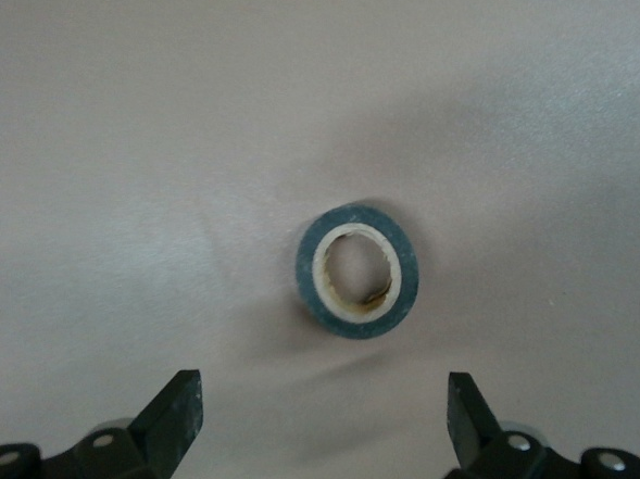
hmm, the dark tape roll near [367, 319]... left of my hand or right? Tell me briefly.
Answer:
Right for the dark tape roll.
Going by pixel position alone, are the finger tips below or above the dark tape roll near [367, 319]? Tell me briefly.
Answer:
The finger tips appear below the dark tape roll near [367, 319] in the photo.
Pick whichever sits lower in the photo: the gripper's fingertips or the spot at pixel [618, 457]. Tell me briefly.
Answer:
In the photo, the spot at pixel [618, 457] appears lower than the gripper's fingertips.
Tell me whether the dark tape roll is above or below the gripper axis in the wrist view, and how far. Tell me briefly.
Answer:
Just 28 mm up.
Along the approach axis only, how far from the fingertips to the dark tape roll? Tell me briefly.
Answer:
Something like 13 mm.
